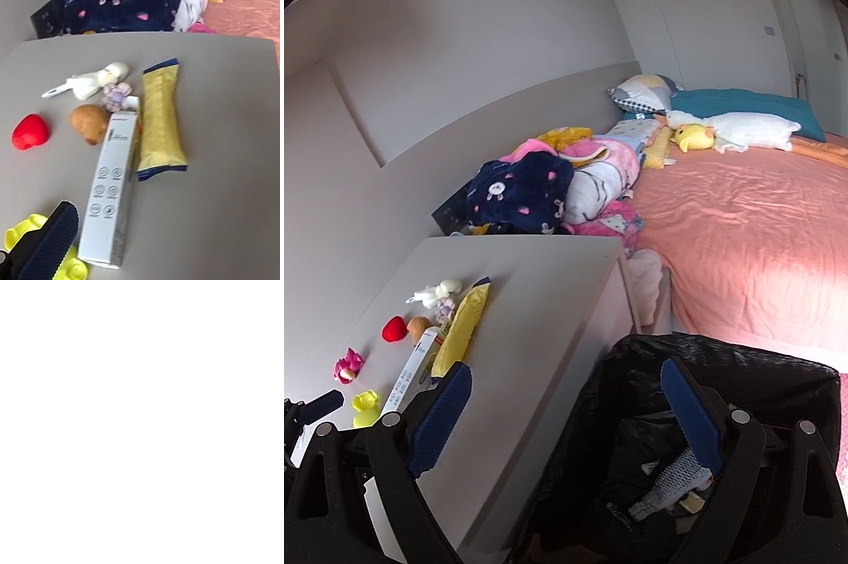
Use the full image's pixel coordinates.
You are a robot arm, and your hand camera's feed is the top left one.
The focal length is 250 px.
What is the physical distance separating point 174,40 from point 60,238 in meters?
0.342

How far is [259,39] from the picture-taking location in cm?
33.4

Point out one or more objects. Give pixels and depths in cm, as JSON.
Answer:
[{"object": "grey table", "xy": [206, 108], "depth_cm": 26.8}, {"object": "yellow snack wrapper", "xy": [161, 120], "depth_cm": 23.6}, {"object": "brown toy", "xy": [89, 122], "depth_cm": 25.3}, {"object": "grey-white carton box", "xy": [109, 194], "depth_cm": 19.7}, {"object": "red heart", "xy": [31, 131], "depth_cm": 26.8}, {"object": "yellow toy", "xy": [67, 271], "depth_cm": 18.1}]

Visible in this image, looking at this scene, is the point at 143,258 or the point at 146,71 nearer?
the point at 143,258

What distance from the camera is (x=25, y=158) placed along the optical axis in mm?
274

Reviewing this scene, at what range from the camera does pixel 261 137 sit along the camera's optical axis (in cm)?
23.1

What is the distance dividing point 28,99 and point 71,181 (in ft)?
0.566

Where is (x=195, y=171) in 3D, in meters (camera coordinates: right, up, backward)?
(0.050, -0.029, -0.224)

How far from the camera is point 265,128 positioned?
0.237 m

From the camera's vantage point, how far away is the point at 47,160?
0.872 ft

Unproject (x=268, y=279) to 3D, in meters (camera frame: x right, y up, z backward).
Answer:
(0.094, -0.109, -0.153)

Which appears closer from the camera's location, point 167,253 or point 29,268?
point 29,268

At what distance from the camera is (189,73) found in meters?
0.308

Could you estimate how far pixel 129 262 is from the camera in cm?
18.5

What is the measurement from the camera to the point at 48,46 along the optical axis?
1.425 feet

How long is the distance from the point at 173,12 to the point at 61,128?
1.224 feet

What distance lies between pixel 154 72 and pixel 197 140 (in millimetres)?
101

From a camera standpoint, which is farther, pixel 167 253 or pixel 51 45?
pixel 51 45
